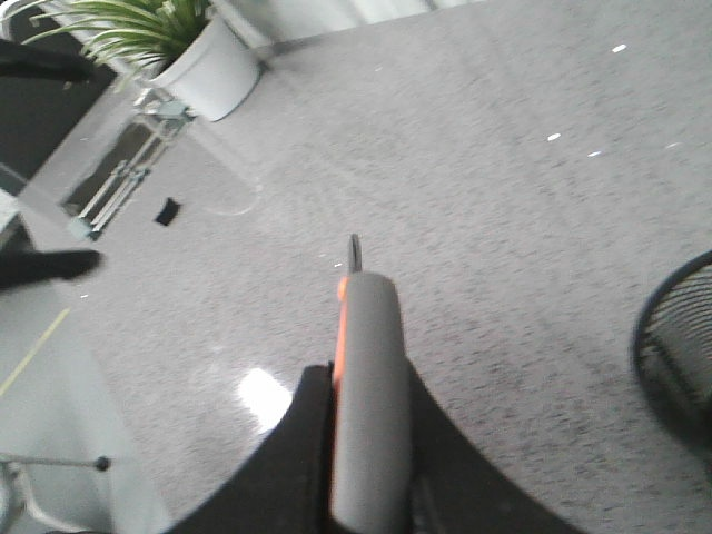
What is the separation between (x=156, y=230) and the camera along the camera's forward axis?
2.947 feet

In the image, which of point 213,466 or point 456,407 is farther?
point 213,466

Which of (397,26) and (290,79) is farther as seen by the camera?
(290,79)

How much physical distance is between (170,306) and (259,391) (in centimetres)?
26.9

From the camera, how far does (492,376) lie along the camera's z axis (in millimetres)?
353

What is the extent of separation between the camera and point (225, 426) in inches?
19.47

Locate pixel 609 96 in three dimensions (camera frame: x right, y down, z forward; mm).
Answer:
(194, -124, 429)

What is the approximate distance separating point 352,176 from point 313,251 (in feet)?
0.331

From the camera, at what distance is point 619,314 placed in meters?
0.325

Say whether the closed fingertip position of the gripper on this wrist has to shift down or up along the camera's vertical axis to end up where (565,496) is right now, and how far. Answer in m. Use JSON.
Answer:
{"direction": "down", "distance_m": 0.094}

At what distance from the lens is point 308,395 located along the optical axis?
0.097 metres

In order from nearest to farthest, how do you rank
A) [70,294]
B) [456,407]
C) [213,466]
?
[456,407], [213,466], [70,294]

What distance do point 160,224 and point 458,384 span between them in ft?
2.196

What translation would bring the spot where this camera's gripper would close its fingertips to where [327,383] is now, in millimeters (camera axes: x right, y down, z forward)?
(-7, -8, -16)

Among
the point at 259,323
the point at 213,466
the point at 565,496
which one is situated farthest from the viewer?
the point at 259,323

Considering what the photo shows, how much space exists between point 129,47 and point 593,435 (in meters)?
1.003

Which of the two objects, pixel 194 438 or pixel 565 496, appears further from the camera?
pixel 194 438

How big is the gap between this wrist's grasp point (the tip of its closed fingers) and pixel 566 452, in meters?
0.226

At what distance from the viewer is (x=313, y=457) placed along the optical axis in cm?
7.8

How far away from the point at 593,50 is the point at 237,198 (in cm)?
48.6

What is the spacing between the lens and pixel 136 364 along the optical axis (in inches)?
26.47

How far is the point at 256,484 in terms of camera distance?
7.2cm

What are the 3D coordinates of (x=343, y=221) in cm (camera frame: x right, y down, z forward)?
(-1.8, -3.5, 56.5)

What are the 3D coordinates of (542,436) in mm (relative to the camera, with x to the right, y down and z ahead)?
(103, 103, 312)

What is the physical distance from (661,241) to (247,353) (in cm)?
37.4

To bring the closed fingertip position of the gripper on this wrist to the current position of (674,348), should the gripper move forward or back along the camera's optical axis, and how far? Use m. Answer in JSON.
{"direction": "forward", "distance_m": 0.123}

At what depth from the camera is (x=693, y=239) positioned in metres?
0.322
